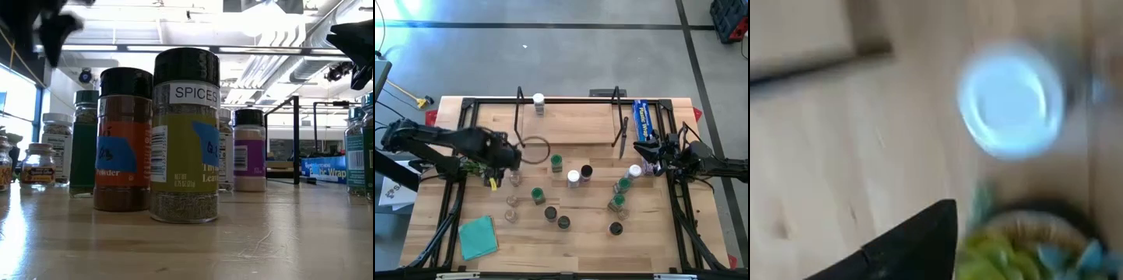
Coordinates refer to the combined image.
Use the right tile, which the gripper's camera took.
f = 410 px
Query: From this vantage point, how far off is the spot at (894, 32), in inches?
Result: The depth is 11.5in.
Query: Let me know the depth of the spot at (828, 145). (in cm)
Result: Estimated at 34.5cm.
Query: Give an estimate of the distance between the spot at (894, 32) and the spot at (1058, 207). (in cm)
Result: About 16.3cm.
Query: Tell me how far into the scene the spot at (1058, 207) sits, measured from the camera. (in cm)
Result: Maybe 26.6cm.
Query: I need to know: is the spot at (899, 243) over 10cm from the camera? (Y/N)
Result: N
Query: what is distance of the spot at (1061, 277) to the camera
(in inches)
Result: Looks like 8.1in.
